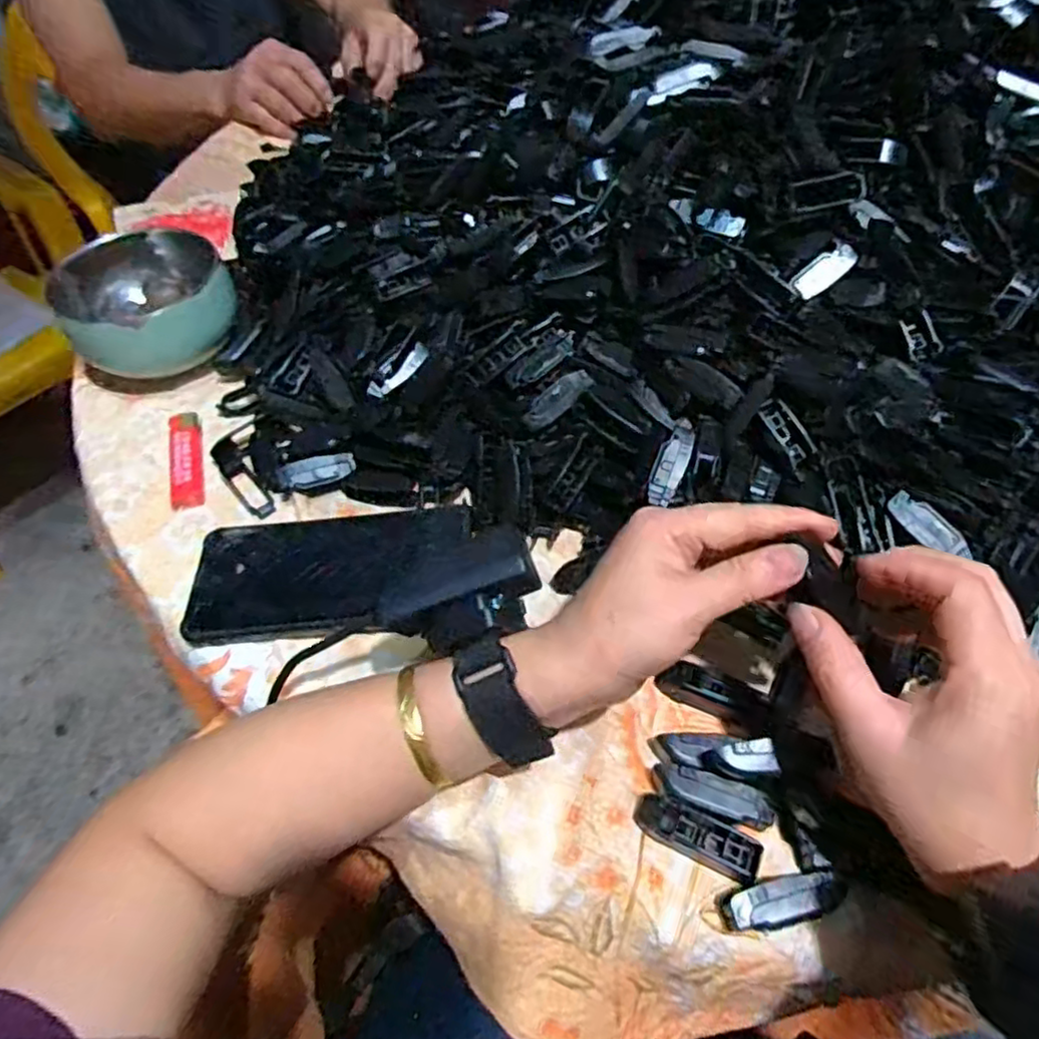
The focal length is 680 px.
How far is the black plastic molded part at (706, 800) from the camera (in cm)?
31.7
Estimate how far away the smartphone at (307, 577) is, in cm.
39.7
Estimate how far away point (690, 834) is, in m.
0.307
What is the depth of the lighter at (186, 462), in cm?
46.1
